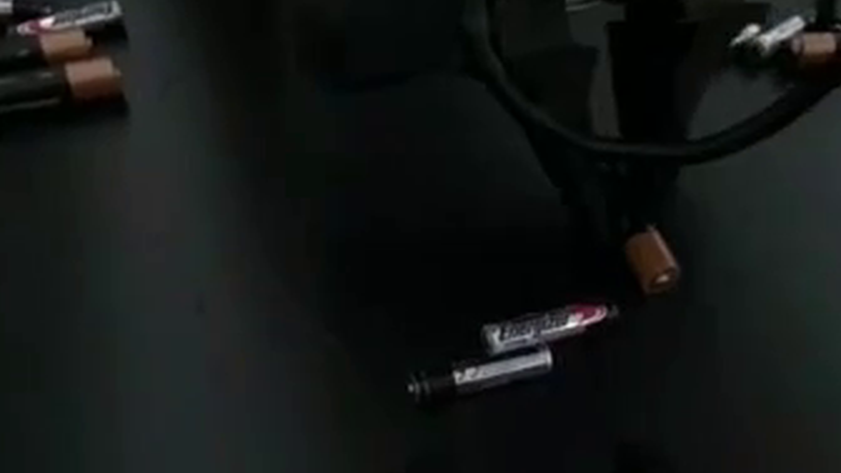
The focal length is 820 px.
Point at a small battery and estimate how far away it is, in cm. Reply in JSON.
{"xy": [476, 374], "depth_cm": 24.2}
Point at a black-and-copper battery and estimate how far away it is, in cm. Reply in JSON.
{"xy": [81, 83], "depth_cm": 29.1}
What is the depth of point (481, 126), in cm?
31.4
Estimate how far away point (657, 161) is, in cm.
25.4
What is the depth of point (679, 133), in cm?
26.6
